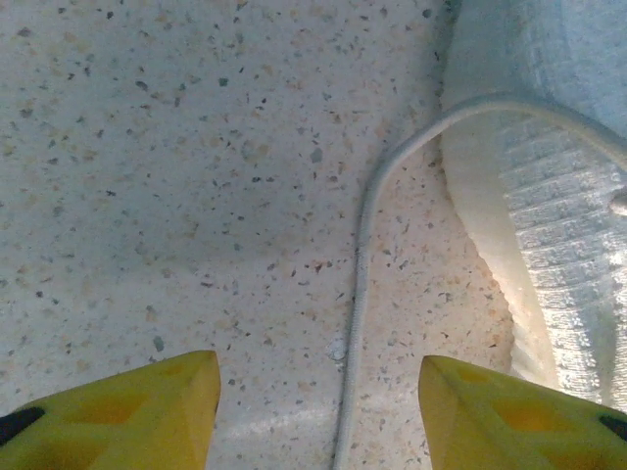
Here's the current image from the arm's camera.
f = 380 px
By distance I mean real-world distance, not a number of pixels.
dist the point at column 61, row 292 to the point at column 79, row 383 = 3.3 centimeters.
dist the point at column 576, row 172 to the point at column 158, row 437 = 11.7 centimeters.
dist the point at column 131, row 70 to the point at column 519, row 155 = 12.3 centimeters.
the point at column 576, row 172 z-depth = 10.3 centimeters.
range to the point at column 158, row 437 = 6.1 centimeters.
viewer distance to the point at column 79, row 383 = 13.1 centimeters.
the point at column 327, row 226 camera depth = 13.6 centimeters.
